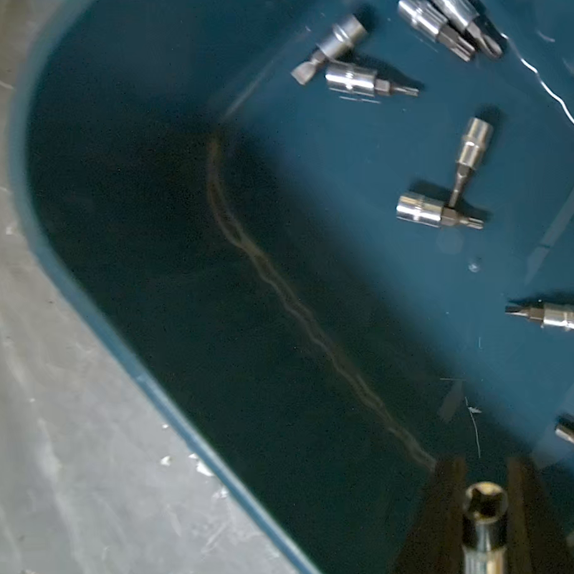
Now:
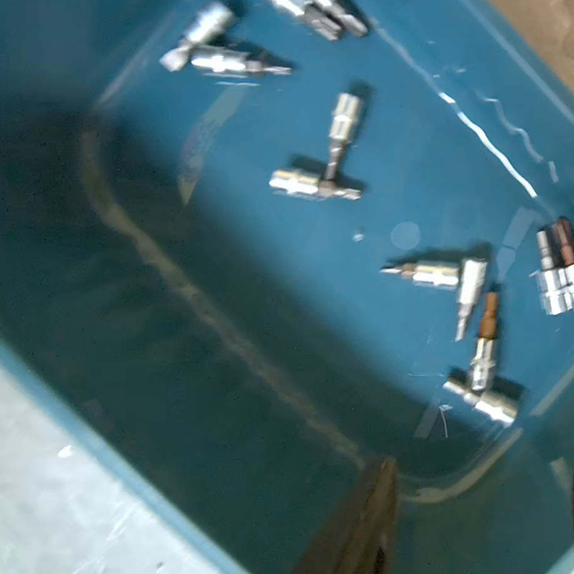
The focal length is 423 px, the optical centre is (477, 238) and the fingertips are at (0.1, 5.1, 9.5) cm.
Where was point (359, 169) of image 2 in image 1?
[483, 198]
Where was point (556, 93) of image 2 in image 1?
out of view
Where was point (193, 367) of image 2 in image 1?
[301, 389]
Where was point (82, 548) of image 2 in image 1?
[176, 558]
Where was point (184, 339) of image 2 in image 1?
[295, 361]
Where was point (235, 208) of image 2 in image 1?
[353, 230]
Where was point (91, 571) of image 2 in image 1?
out of view
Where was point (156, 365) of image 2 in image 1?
[265, 383]
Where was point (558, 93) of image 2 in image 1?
out of view
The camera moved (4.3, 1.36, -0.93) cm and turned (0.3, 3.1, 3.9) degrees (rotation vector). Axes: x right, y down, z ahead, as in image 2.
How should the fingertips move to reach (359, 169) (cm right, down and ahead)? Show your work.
Same point in image 1: (483, 198)
Lens distortion: small
Corrected for the turn = (483, 198) rotated by (-0.3, -3.1, -3.9) degrees = (457, 201)
Disparity in x = 457 - 359 = 98 px
Pixels from centre = 457 - 477 = -20 px
Depth = (focal length * move right - pixels from centre * move ahead) / disparity = (423 * 4.3 - (-20) * (-0.93)) / 98 = (1818.9 - 18.6) / 98 = 1800.3 / 98 = 18.4 cm
Right of the camera: about -5.1 cm
Down from the camera: about -2.8 cm
Offset = (right, down, depth) - fingertips = (-5.1, -2.8, 18.4) - (0.1, 5.1, 9.5) = (-5.2, -7.9, 8.9) cm
Between the fingers? no
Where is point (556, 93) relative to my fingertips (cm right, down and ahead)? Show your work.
Same point in image 1: out of view, so can't triangulate
Depth: about 12.4 cm
Right of the camera: about 2.3 cm
Down from the camera: about -4.0 cm
Offset = (right, down, depth) - fingertips = (2.3, -4.0, 12.4) - (0.1, 5.1, 9.5) = (2.2, -9.1, 2.9) cm
Between the fingers? no
